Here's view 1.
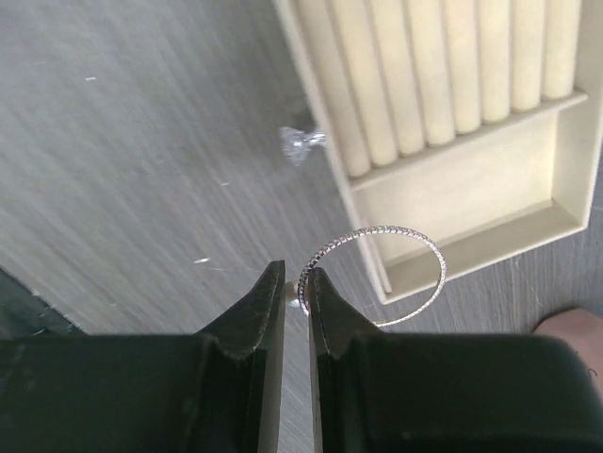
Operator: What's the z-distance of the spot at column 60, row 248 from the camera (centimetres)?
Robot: I'd estimate 20.2 centimetres.
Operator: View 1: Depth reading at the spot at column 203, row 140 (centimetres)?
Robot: 18.1 centimetres or so.
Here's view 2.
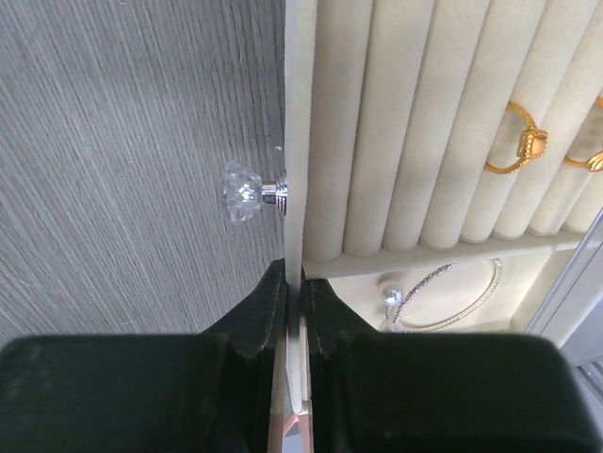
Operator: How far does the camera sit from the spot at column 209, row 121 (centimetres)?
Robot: The spot at column 209, row 121 sits about 17.6 centimetres away.
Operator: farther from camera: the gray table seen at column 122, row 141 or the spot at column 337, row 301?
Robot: The gray table seen at column 122, row 141 is the farther one.
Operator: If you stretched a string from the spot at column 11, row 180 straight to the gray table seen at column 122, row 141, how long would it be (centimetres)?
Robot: About 5.6 centimetres apart.
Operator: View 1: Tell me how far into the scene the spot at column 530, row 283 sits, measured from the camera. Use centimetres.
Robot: I'd estimate 28.8 centimetres.
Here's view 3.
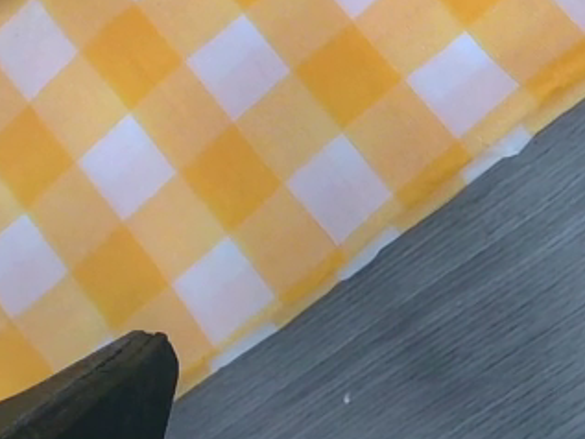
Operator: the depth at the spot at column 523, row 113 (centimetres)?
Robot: Somewhere near 21.3 centimetres.
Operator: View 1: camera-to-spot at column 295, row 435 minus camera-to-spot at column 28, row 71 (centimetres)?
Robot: 21.7 centimetres behind.
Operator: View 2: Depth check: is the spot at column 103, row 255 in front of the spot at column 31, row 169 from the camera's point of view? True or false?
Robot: false
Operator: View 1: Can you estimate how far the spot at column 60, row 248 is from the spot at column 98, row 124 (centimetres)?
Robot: roughly 7.9 centimetres
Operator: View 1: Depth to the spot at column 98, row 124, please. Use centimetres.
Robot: About 16.8 centimetres from the camera.
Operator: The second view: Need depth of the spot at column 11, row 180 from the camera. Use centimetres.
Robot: 17.2 centimetres, roughly.
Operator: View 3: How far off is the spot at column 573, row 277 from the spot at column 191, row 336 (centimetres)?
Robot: roughly 12.3 centimetres
